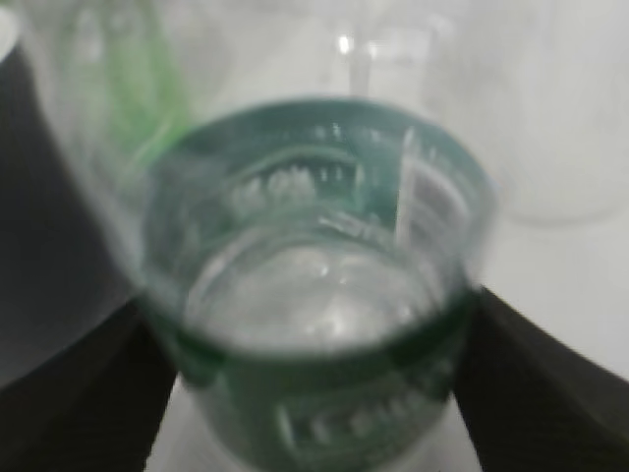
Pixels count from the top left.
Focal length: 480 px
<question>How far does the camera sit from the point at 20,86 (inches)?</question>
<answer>4.2 in.</answer>
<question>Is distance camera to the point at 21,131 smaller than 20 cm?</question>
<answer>Yes.</answer>
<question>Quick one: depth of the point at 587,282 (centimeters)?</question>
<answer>14.7 cm.</answer>
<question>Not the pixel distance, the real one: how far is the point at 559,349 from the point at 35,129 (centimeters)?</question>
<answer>11.6 cm.</answer>
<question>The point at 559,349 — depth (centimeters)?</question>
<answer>8.2 cm.</answer>
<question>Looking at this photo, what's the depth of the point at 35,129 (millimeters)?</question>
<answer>110 mm.</answer>
